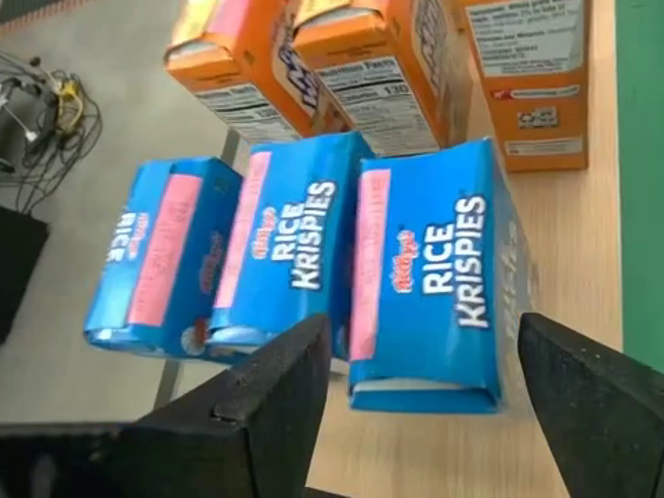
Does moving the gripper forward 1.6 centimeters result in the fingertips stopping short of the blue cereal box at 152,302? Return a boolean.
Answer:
True
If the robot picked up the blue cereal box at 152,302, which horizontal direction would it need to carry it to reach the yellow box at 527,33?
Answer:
right
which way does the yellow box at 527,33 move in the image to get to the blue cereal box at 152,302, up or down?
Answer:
down
